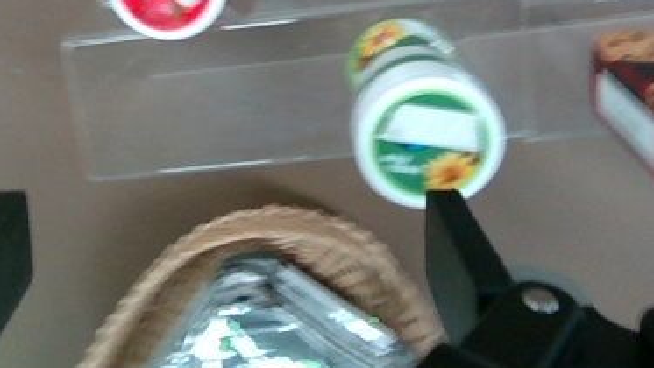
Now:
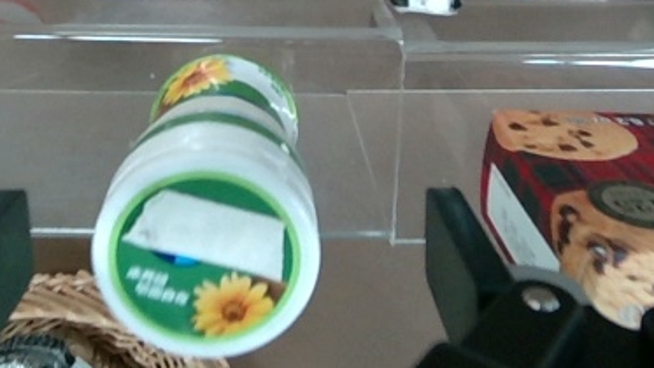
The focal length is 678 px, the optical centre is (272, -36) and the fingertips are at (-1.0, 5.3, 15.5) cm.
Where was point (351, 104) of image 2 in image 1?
[486, 44]
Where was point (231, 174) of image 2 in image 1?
[439, 89]
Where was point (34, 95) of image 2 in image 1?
[261, 66]
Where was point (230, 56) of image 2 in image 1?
[399, 20]
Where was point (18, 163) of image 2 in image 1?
[256, 114]
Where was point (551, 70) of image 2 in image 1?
[636, 1]
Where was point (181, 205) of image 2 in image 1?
[413, 113]
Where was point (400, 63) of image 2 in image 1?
[520, 10]
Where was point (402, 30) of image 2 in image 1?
out of view
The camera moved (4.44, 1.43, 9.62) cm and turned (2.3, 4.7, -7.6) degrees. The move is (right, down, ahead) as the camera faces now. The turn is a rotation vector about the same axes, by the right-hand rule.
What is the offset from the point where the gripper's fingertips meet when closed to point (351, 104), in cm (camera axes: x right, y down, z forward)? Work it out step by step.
Match in image 1: (486, 44)
Lens distortion: small
With the camera's turn undone = (486, 44) rotated by (-2.3, -4.7, 7.6) degrees = (414, 93)
Parallax in x = 414 - 351 = 63 px
Pixels from centre = 414 - 272 = 142 px
Depth = (focal length * move right - pixels from centre * move ahead) / parallax = (678 * 4.44 - 142 * 9.62) / 63 = (3010.32 - 1366.04) / 63 = 1644.28 / 63 = 26.1 cm
Right of the camera = (x - centre x) * depth / focal length = (351 - 272) * 26.1 / 678 = 3.0 cm
Down from the camera = (y - centre y) * depth / focal length = (104 - (-36)) * 26.1 / 678 = 5.4 cm
From the fingertips = (right, down, depth) - fingertips = (3.0, 5.4, 26.1) - (-1.0, 5.3, 15.5) = (4.0, 0.1, 10.6) cm
If I closed now, would that point be between the fingertips? no
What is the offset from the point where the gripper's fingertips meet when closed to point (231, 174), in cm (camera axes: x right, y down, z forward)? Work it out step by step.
Match in image 1: (439, 89)
Lens distortion: small
With the camera's turn undone = (439, 89) rotated by (-2.3, -4.7, 7.6) degrees = (363, 132)
Parallax in x = 363 - 231 = 132 px
Pixels from centre = 363 - 272 = 91 px
Depth = (focal length * move right - pixels from centre * move ahead) / parallax = (678 * 4.44 - 91 * 9.62) / 132 = (3010.32 - 875.42) / 132 = 2134.9 / 132 = 16.2 cm
Right of the camera = (x - centre x) * depth / focal length = (231 - 272) * 16.2 / 678 = -1.0 cm
Down from the camera = (y - centre y) * depth / focal length = (174 - (-36)) * 16.2 / 678 = 5.0 cm
From the fingertips = (right, down, depth) - fingertips = (-1.0, 5.0, 16.2) - (-1.0, 5.3, 15.5) = (0.0, -0.3, 0.7) cm
If I closed now, would that point be between the fingertips? maybe
